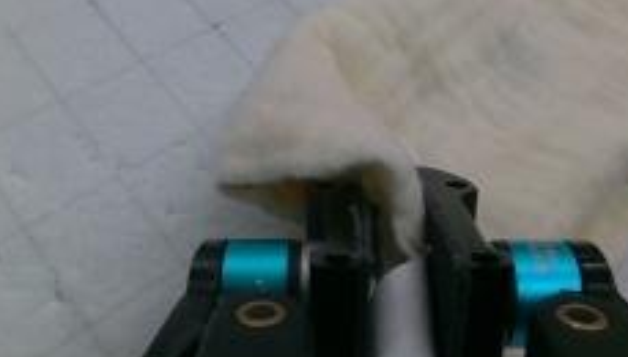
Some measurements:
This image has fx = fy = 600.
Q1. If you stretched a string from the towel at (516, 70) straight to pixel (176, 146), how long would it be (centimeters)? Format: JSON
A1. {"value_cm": 7.8}

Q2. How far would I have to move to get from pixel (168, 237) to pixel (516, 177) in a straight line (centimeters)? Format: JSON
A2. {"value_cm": 7.0}

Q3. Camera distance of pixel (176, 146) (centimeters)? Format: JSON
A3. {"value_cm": 12.4}

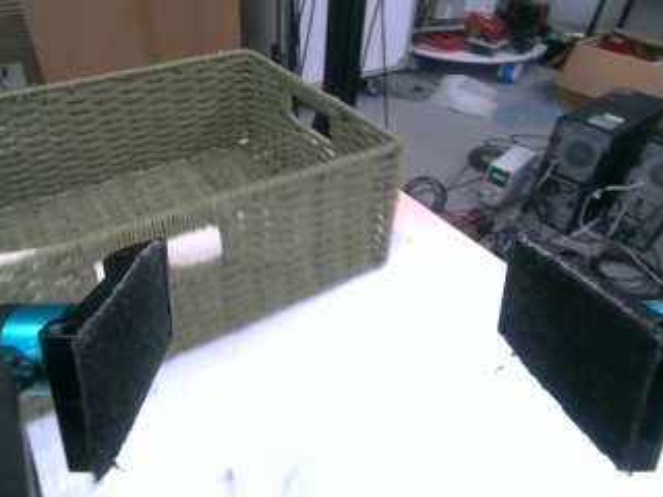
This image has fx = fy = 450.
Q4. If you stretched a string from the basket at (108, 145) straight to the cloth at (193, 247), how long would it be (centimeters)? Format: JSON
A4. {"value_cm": 16.7}

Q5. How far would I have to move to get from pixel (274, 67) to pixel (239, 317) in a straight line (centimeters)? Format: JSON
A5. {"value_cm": 26.1}

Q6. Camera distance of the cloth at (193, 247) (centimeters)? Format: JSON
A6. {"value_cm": 38.7}

